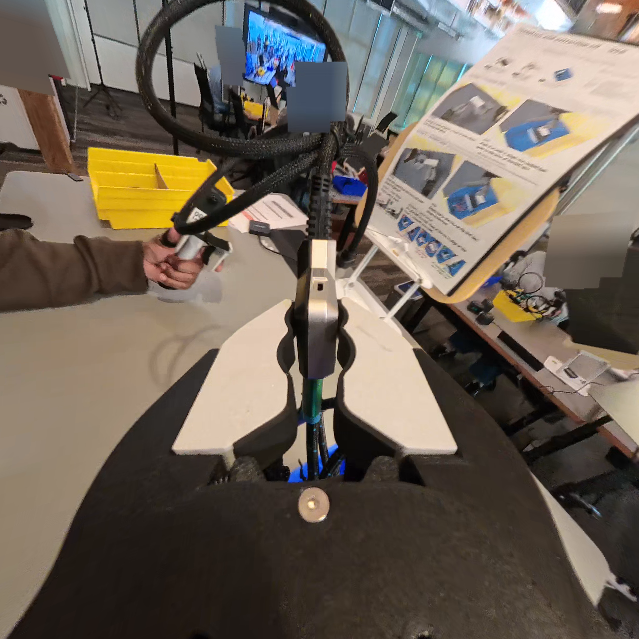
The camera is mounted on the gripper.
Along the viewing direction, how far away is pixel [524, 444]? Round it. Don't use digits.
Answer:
Seventy-five inches.
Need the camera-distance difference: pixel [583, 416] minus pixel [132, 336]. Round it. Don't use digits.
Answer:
Thirty-two inches.
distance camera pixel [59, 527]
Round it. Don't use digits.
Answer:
Eleven inches.
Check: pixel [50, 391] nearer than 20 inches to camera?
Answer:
Yes.
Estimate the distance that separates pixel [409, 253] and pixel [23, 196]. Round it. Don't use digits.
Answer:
Thirty-four inches.
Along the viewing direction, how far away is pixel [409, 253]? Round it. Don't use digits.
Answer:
Twenty-one inches.
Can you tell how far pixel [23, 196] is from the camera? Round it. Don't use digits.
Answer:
Twenty-four inches.
